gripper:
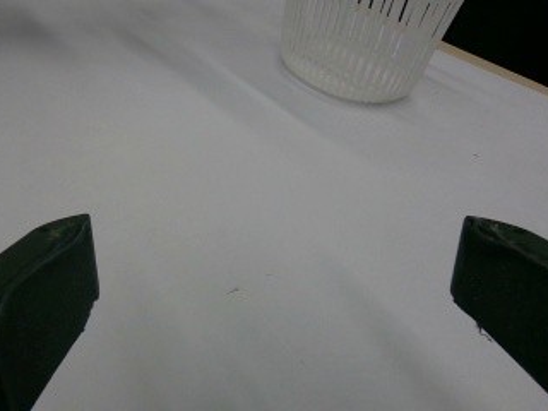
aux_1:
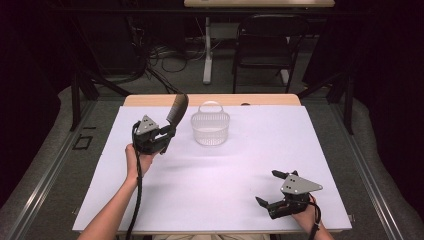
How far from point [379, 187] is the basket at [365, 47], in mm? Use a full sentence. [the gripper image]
The direct distance between the basket at [365, 47] and point [379, 187] works out to 113 millimetres.
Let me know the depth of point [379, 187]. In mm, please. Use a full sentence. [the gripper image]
Point [379, 187] sits 238 millimetres from the camera.
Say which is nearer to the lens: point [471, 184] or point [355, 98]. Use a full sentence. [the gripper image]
For point [471, 184] versus point [355, 98], closer to the camera is point [471, 184].
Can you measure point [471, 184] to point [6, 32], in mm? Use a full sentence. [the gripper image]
The 3D distance between point [471, 184] and point [6, 32] comes to 398 millimetres.
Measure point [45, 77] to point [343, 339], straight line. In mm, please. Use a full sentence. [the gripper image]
The actual distance between point [45, 77] and point [343, 339] is close to 275 millimetres.
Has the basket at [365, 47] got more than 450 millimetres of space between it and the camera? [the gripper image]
no
